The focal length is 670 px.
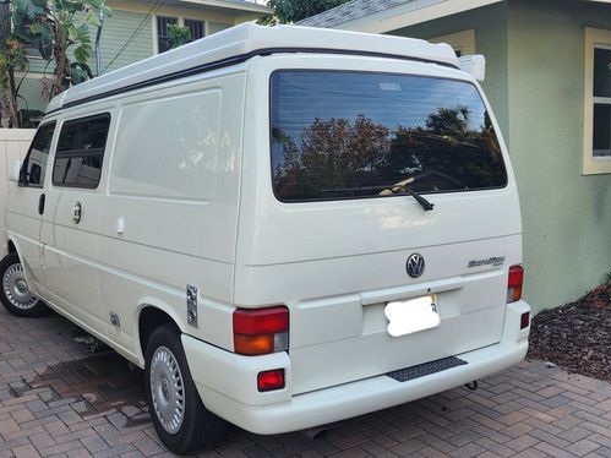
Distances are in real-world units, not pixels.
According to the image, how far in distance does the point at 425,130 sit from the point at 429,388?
138 cm

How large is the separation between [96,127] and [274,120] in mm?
2060

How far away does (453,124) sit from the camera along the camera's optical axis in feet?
12.5

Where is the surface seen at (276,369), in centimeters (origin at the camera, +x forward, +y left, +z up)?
(305, 14, -64)

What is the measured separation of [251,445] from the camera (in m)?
3.84

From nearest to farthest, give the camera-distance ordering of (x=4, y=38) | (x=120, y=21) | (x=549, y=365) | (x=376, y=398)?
(x=376, y=398) < (x=549, y=365) < (x=4, y=38) < (x=120, y=21)

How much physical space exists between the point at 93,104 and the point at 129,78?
0.64m

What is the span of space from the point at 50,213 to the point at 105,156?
1143mm

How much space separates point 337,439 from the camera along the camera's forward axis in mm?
3928

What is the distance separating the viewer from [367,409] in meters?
3.29

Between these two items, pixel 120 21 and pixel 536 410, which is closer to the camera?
pixel 536 410

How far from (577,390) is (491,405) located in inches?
29.1

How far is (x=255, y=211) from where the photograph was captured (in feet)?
9.89

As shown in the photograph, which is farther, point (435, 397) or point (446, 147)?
point (435, 397)

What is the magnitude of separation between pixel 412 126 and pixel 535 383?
2.36 m

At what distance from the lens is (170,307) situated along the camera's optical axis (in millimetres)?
3570

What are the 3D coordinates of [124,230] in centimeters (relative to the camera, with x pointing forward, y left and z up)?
(404, 111, -1)

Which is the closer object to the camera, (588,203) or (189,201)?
(189,201)

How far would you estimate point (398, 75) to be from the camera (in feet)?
11.9

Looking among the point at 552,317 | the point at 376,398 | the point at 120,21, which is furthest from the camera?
the point at 120,21

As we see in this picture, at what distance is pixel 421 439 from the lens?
395 centimetres

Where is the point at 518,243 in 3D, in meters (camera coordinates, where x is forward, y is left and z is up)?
(4.04, -1.27, -0.08)

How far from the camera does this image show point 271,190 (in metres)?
3.06
